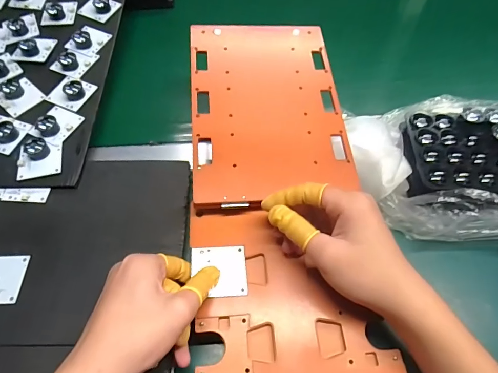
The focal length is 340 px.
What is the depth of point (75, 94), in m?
0.405
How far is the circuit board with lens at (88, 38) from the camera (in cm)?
45.4
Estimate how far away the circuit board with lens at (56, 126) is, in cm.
38.8
